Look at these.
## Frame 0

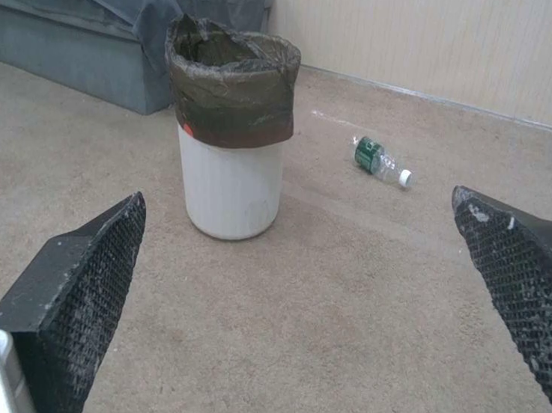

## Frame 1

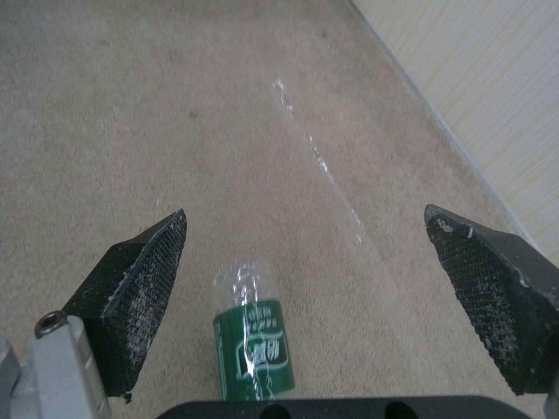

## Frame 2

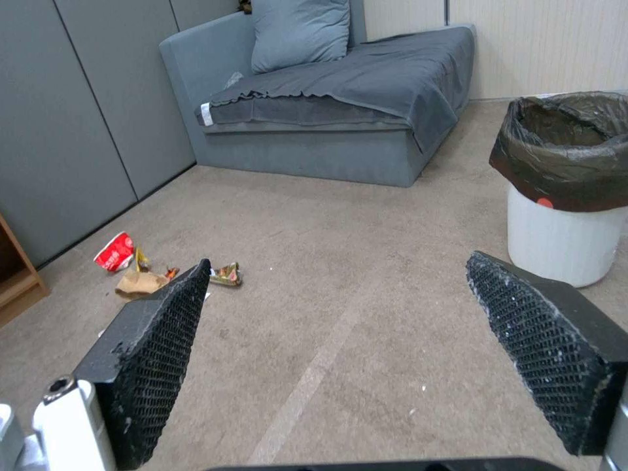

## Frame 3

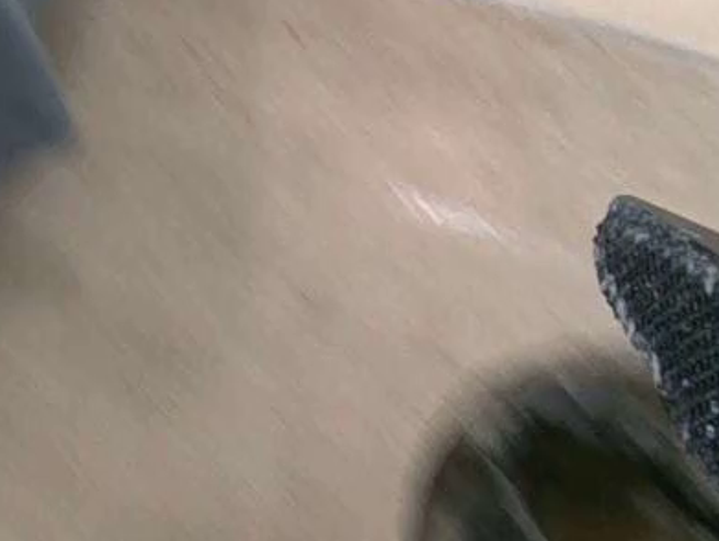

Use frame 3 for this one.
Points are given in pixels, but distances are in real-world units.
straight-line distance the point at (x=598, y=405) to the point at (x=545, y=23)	91.9 centimetres
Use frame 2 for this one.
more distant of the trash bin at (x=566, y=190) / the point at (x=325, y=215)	the point at (x=325, y=215)
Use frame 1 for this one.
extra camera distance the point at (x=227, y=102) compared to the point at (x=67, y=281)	15.7 centimetres
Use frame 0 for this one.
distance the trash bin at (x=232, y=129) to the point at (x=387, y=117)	83.1 centimetres
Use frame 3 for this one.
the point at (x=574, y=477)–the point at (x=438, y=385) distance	35.0 centimetres
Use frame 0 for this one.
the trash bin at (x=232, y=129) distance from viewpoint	59.2 centimetres
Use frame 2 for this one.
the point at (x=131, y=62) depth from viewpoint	159.6 centimetres
